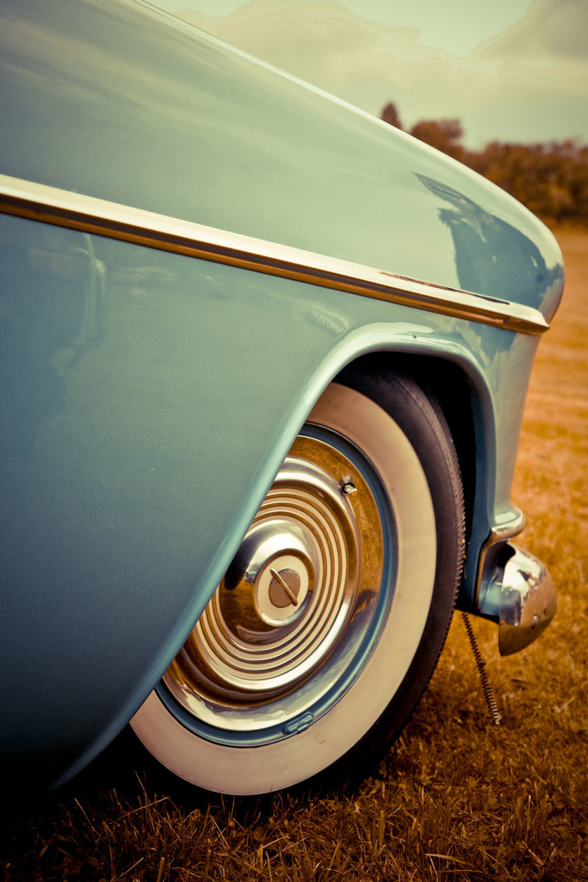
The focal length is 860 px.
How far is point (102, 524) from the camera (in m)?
0.928
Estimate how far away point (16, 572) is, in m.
0.896
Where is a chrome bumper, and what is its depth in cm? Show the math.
Position in the image: (524, 601)
Edges: (516, 652), (530, 554)
Size in pixels = sqrt((530 - 516)**2 + (652 - 554)**2) = 99 px
True size ~ 15.9 cm
Distance from the camera = focal length * true size / size in pixels = 860 * 15.9 / 99 = 138.1 cm
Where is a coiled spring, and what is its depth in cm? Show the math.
Position in the image: (482, 672)
Edges: (464, 612), (498, 725)
Size in pixels = sqrt((498 - 464)**2 + (725 - 612)**2) = 118 px
True size ~ 20.4 cm
Distance from the camera = focal length * true size / size in pixels = 860 * 20.4 / 118 = 148.7 cm
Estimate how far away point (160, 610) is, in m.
0.974
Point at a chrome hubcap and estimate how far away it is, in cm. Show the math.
Position in the image: (288, 599)
Edges: (224, 728), (351, 464)
Size in pixels = sqrt((351 - 224)**2 + (728 - 464)**2) = 293 px
True size ~ 40.4 cm
Distance from the camera = focal length * true size / size in pixels = 860 * 40.4 / 293 = 118.6 cm
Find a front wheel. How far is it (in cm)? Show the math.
Position in the image: (322, 602)
Edges: (223, 790), (428, 402)
Size in pixels = sqrt((428 - 223)**2 + (790 - 402)**2) = 439 px
True size ~ 61.4 cm
Distance from the camera = focal length * true size / size in pixels = 860 * 61.4 / 439 = 120.3 cm
